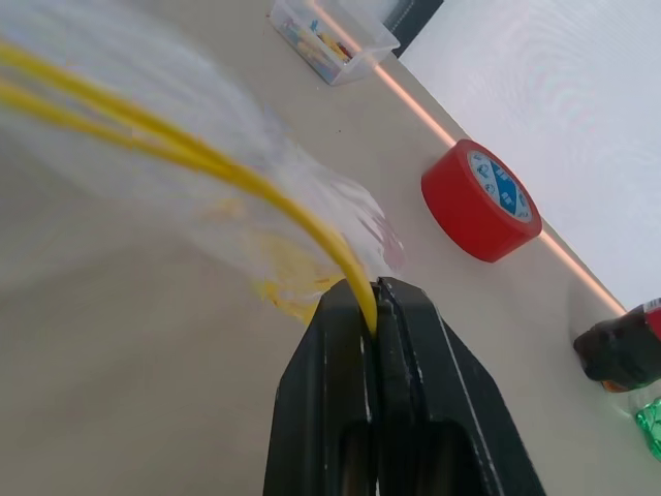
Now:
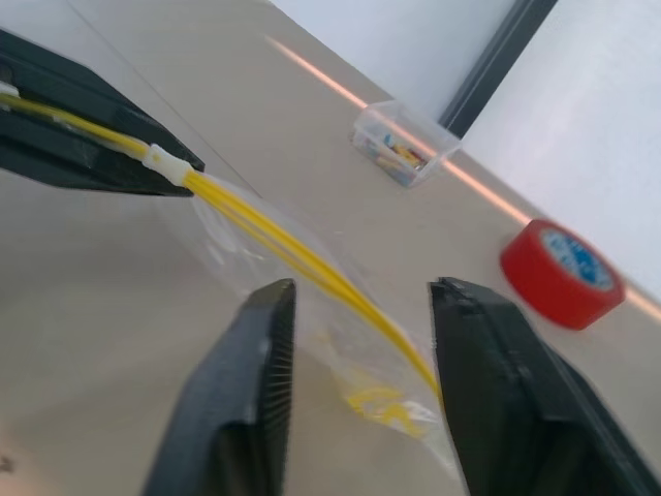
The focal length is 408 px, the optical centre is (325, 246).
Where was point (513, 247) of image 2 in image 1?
[437, 169]
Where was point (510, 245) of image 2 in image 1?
[434, 167]
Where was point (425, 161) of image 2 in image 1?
[351, 56]
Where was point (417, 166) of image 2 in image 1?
[345, 63]
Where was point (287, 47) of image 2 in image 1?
out of view
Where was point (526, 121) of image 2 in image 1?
[470, 43]
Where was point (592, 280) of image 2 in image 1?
[512, 211]
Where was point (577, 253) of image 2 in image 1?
[502, 182]
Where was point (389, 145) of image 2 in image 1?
[316, 32]
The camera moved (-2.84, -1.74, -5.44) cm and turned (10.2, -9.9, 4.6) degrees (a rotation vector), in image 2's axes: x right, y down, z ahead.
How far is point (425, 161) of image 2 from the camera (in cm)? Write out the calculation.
In image 1: (351, 56)
Lens distortion: small
Corrected for the turn = (351, 56) rotated by (-10.2, 9.9, -4.6) degrees = (407, 131)
Parallax in y = 131 - 161 = -30 px
Pixels from centre = 131 - 246 = -115 px
Depth = (focal length × move down - pixels from centre × move ahead) / parallax = (408 × (-1.74) - (-115) × (-5.44)) / (-30) = (-709.92 - 625.6) / (-30) = -1335.52 / (-30) = 44.5 cm
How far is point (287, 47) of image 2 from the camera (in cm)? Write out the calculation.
In image 1: out of view, so can't triangulate
Depth by eye ≈ 63.2 cm
